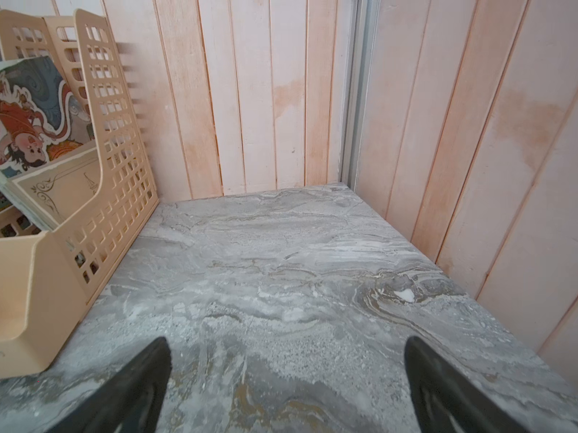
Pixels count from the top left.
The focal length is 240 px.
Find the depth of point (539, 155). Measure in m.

0.225

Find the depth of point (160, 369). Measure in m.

0.087

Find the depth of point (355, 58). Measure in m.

0.460

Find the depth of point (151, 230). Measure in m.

0.410

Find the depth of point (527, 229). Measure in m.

0.239

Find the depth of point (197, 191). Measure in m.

0.510

